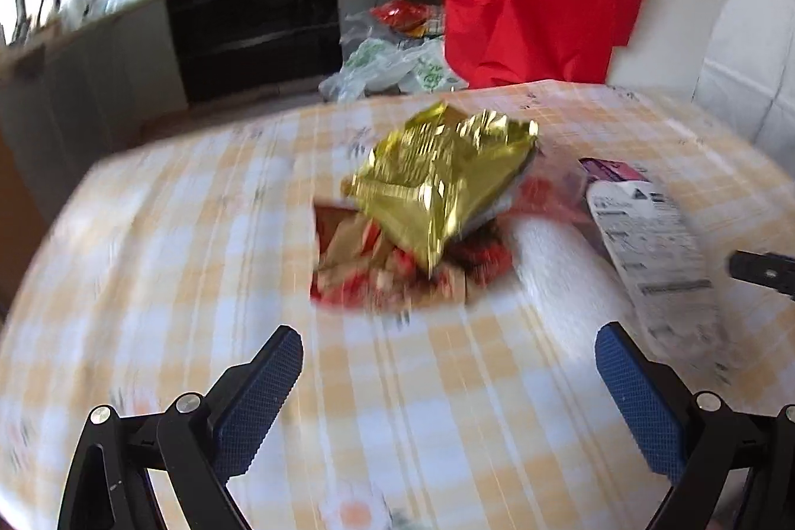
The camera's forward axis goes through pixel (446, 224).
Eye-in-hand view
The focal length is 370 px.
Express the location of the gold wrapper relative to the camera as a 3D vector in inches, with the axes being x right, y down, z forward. (-0.1, -1.3, 8.8)
